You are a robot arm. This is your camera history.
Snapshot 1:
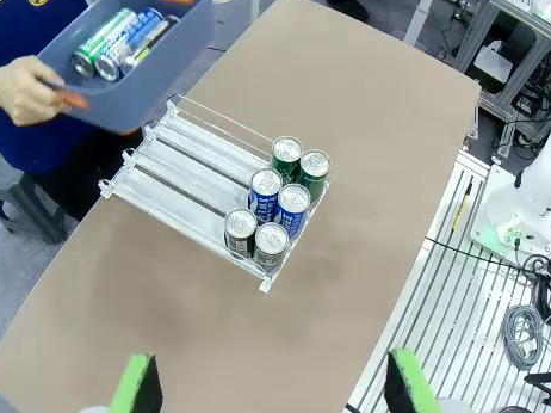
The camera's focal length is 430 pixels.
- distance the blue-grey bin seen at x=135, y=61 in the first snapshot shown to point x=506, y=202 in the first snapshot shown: 85.8 cm.
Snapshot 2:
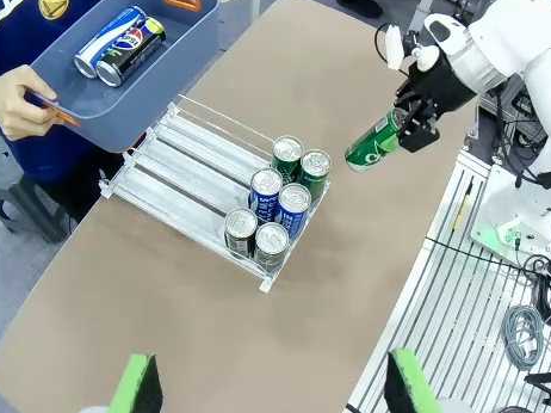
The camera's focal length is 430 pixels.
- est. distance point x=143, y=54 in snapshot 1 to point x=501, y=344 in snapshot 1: 95.7 cm.
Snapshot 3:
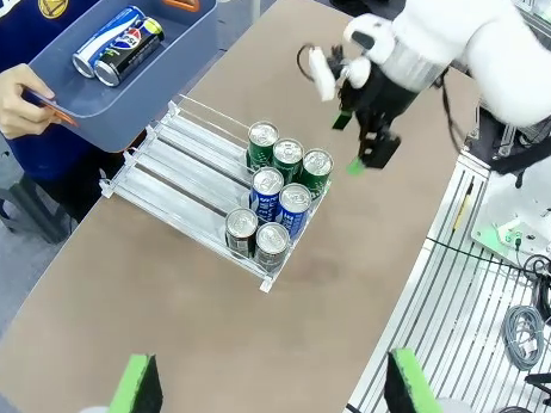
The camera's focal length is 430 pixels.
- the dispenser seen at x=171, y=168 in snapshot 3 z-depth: 83.5 cm.
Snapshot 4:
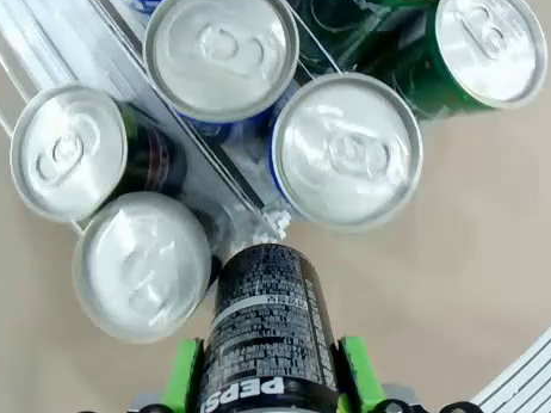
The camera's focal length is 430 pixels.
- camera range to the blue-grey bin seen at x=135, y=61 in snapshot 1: 61.9 cm.
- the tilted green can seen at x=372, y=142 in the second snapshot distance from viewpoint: 67.1 cm.
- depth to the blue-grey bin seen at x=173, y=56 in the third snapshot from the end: 57.6 cm.
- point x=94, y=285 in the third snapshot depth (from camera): 73.0 cm.
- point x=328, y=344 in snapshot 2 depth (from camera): 72.0 cm.
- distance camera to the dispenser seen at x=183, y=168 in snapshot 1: 83.6 cm.
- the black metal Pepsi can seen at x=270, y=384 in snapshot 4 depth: 10.3 cm.
